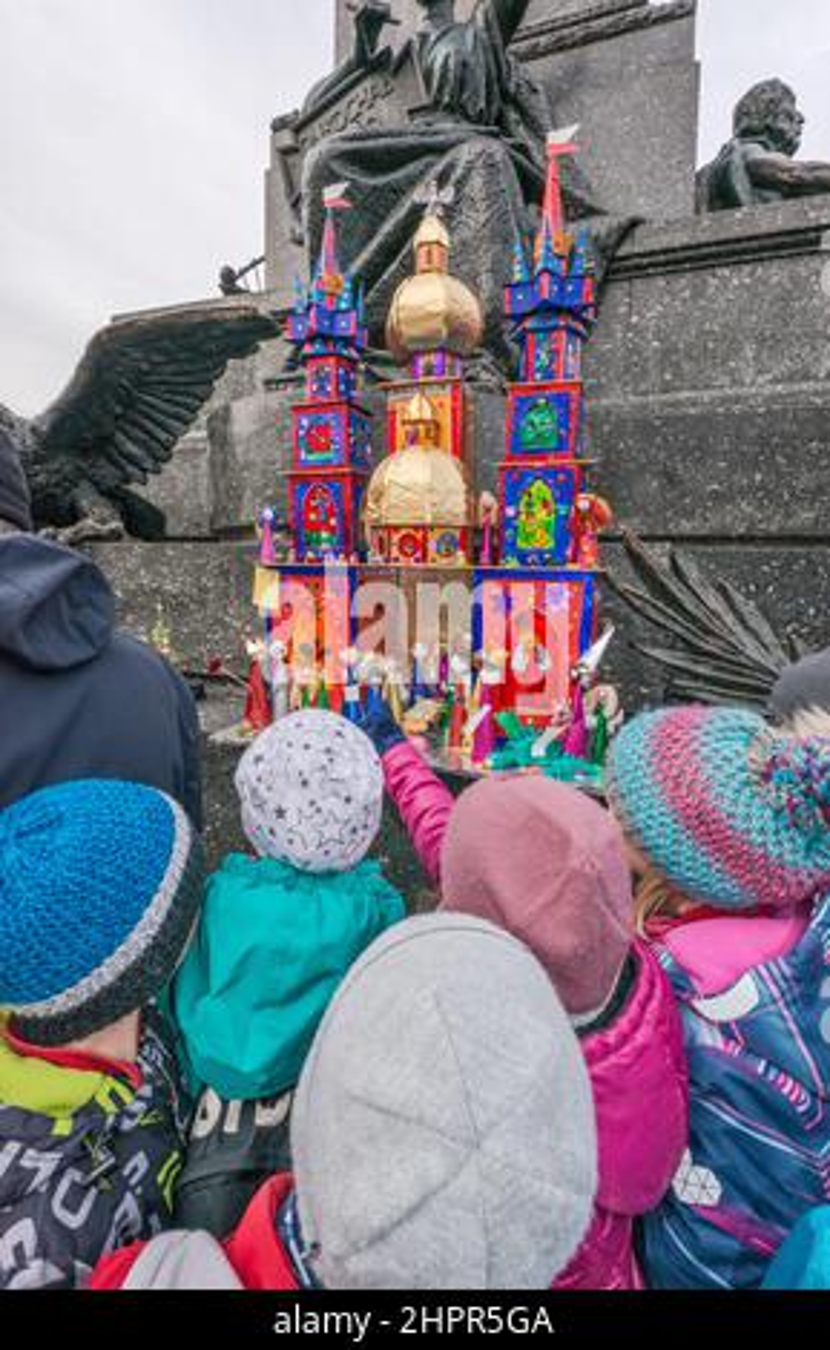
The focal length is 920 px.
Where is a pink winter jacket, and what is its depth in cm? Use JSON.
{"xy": [613, 1067], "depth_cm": 89.7}
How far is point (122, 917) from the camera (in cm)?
87.8
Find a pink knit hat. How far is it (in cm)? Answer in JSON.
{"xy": [544, 880], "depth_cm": 88.7}
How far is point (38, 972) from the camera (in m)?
0.85
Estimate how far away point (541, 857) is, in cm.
89.3
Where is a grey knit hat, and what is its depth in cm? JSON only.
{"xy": [443, 1118], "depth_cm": 63.0}
